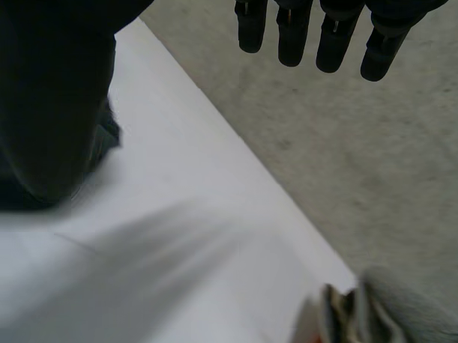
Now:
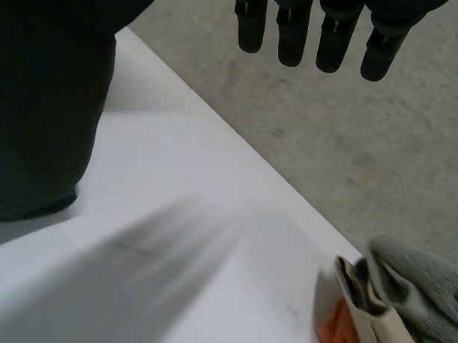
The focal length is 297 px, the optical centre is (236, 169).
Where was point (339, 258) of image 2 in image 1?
[328, 286]
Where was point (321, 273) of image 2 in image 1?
[308, 300]
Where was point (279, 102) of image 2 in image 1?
[288, 113]
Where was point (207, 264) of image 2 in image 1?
[172, 275]
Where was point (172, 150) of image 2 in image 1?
[162, 148]
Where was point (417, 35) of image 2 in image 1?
[441, 54]
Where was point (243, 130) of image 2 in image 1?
[249, 138]
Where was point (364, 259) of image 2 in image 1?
[355, 291]
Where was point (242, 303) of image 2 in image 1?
[204, 324]
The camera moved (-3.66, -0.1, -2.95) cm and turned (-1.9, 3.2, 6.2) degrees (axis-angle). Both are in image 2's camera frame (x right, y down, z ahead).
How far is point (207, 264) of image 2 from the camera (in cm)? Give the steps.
Match in image 1: (172, 275)
Lens distortion: small
Without the rotation = (172, 275) rotated by (1.9, -3.2, -6.2) degrees = (167, 272)
Parallax in x = 167 - 207 = -40 px
Pixels from centre = 167 - 236 = -69 px
Depth = (focal length · move right - pixels from centre · move ahead) / parallax = (297 · (-3.66) - (-69) · (-2.95)) / (-40) = (-1087.02 - 203.55) / (-40) = -1290.57 / (-40) = 32.3 cm
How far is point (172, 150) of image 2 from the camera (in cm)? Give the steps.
Match in image 1: (162, 148)
Lens distortion: small
Without the rotation = (162, 148) rotated by (1.9, -3.2, -6.2) degrees = (142, 147)
Parallax in x = 142 - 172 = -30 px
Pixels from centre = 142 - 236 = -94 px
Depth = (focal length · move right - pixels from centre · move ahead) / parallax = (297 · (-3.66) - (-94) · (-2.95)) / (-30) = (-1087.02 - 277.3) / (-30) = -1364.32 / (-30) = 45.5 cm
